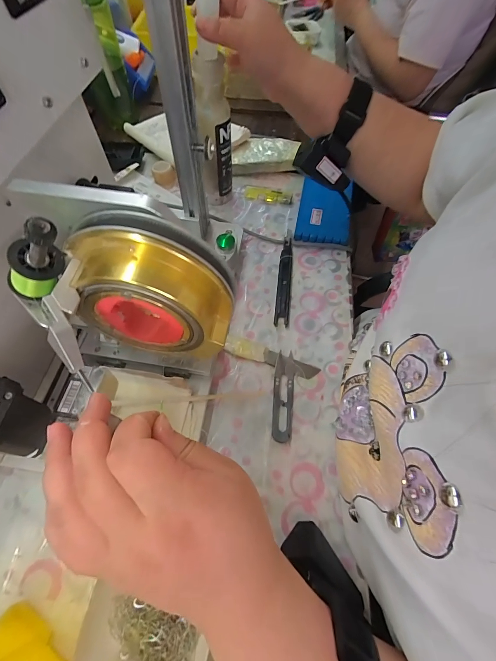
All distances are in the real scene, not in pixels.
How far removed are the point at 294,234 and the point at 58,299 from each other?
1.136 feet

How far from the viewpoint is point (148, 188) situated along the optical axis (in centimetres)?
49.7

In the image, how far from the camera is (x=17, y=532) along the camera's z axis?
270 millimetres

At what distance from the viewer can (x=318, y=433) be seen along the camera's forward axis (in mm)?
319

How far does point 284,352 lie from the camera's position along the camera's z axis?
0.358 metres

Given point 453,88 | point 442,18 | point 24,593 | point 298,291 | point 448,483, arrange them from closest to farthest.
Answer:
point 448,483 < point 24,593 < point 298,291 < point 442,18 < point 453,88

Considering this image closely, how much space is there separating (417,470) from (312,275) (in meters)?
0.282

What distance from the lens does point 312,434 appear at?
319 millimetres

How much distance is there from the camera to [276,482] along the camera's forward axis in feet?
0.966

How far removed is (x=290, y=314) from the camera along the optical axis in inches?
15.33

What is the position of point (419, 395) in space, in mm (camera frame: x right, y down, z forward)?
(127, 48, 223)

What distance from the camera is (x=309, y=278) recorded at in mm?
416

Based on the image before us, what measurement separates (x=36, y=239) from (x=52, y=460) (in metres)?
0.111

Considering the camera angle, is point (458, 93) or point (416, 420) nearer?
point (416, 420)

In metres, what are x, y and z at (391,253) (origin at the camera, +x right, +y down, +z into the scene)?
(0.502, -0.268, 1.054)

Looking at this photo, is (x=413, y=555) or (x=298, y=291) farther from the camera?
(x=298, y=291)

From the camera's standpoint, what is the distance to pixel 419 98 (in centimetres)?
74.0

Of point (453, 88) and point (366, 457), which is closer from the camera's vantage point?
point (366, 457)

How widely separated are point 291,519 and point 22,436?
0.238 metres

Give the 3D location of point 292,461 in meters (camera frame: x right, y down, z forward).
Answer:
(0.046, 0.133, 0.306)

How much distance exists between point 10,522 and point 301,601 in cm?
26.8

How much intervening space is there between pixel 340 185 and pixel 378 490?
402mm

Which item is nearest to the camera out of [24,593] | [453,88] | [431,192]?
[24,593]
